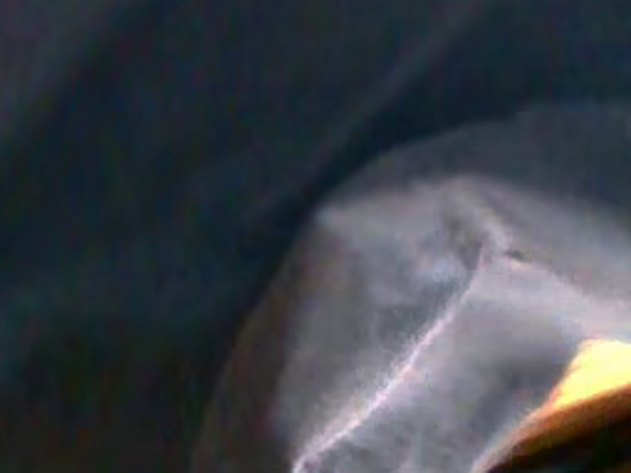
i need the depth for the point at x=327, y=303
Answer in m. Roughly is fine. 0.15 m
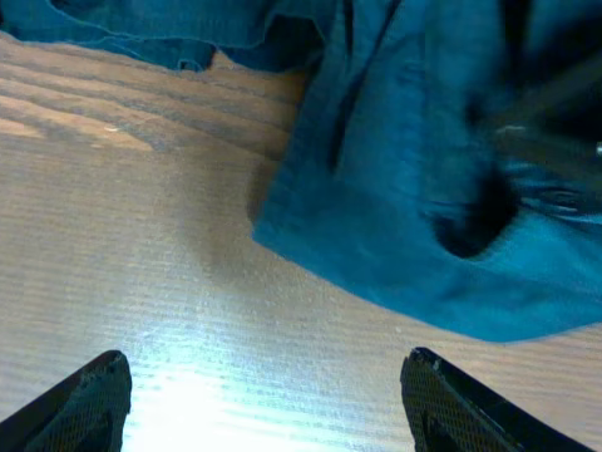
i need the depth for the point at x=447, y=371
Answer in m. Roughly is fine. 0.08 m
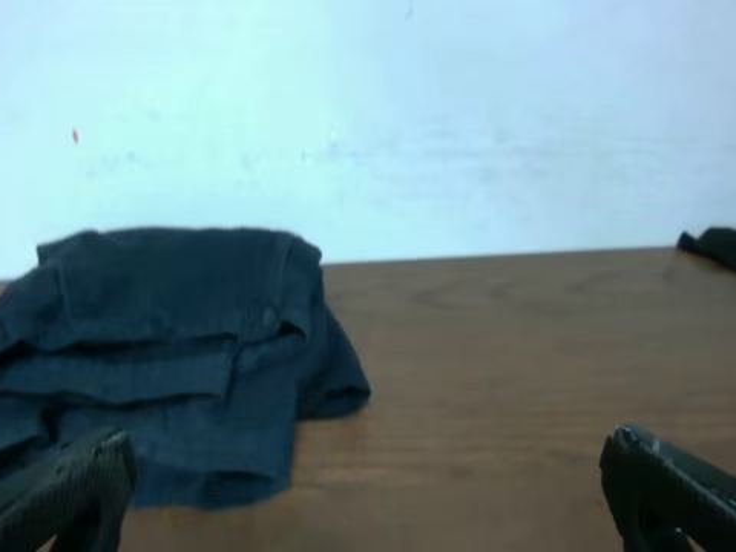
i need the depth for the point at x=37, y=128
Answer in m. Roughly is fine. 0.53 m
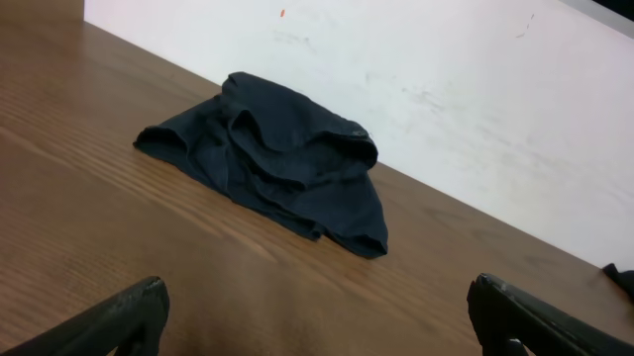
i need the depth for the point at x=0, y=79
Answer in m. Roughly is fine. 0.37 m
